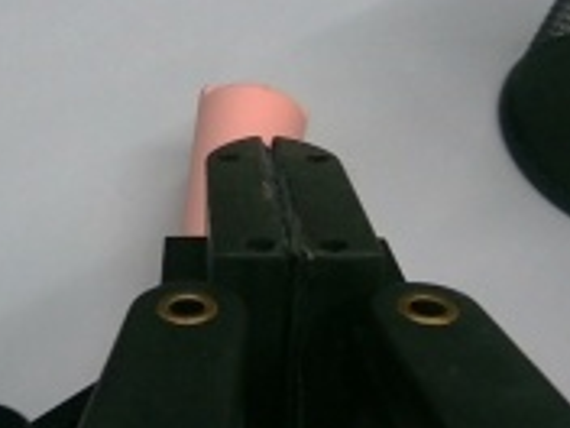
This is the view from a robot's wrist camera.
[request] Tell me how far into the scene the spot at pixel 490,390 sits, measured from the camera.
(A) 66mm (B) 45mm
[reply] (A) 66mm
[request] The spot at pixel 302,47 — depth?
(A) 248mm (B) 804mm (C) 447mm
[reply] (A) 248mm
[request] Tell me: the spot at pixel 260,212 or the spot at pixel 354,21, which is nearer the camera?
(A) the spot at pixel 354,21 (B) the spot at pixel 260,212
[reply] (B) the spot at pixel 260,212
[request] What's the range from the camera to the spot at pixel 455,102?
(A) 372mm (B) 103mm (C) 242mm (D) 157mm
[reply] (C) 242mm
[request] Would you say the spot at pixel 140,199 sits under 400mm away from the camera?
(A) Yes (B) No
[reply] (A) Yes
